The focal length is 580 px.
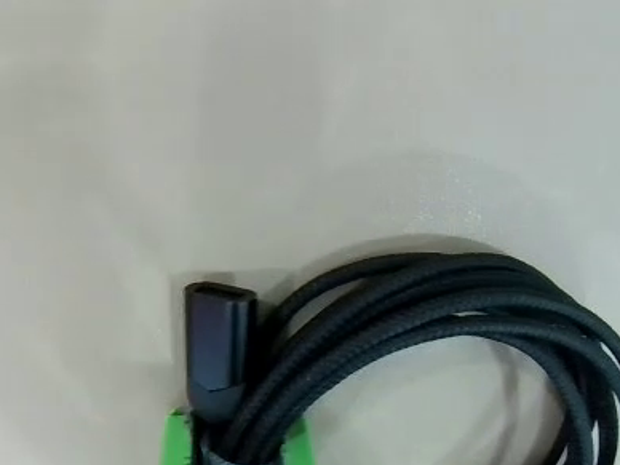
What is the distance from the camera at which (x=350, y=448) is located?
0.153 m

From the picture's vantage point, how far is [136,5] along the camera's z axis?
12.2cm

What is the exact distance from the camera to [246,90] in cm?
13.0

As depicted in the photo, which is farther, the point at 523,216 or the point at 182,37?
the point at 523,216

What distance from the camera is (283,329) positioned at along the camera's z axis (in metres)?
0.139

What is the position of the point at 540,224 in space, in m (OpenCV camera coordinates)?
(0.062, -0.003, 0.148)

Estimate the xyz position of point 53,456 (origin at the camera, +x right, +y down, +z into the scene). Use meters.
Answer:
(-0.070, 0.061, 0.140)

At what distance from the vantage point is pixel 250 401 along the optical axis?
0.127 meters

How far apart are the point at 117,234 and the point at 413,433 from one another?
9.6 centimetres

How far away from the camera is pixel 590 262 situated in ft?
0.502

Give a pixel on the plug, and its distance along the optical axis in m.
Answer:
(213, 337), 0.124 m

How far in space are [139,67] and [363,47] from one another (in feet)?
0.169

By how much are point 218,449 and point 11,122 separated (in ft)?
0.302

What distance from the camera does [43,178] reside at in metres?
0.126

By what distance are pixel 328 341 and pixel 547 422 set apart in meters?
0.083

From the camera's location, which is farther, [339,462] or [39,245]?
[339,462]

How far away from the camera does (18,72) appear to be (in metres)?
0.120
